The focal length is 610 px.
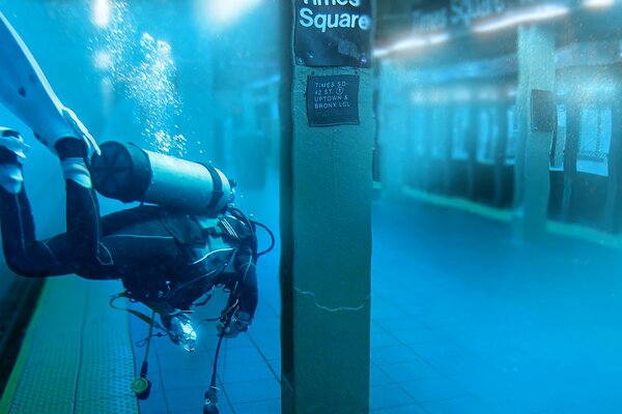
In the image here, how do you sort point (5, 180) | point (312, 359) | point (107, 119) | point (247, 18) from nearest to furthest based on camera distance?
point (5, 180)
point (312, 359)
point (107, 119)
point (247, 18)

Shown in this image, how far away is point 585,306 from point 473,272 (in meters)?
1.63

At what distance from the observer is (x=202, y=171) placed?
286 cm

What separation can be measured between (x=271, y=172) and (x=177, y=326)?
5.12 feet

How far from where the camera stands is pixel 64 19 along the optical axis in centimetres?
325

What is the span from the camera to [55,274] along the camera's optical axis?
8.77ft

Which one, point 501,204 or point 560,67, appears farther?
point 501,204

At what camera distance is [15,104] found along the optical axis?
2.47m

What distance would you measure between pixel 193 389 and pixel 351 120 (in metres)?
2.22

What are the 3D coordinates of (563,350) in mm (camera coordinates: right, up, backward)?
(2189, -1245, -5266)

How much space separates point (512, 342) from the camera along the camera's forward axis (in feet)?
17.8

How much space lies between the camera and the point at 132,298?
3006 mm

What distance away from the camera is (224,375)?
429 cm

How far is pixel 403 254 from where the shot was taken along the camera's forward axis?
8.84 meters

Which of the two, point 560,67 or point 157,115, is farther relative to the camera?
point 560,67

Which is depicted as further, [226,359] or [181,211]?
[226,359]

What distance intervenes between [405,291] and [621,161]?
305cm

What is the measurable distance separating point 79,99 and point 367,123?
1.54 metres

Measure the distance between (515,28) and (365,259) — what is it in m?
7.25

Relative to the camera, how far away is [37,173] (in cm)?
338

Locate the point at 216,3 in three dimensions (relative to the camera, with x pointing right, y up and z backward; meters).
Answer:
(-0.61, 1.32, -3.93)

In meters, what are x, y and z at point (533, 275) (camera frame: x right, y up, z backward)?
(2.85, -0.88, -7.77)

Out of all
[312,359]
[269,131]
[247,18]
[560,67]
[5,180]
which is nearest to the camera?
[5,180]
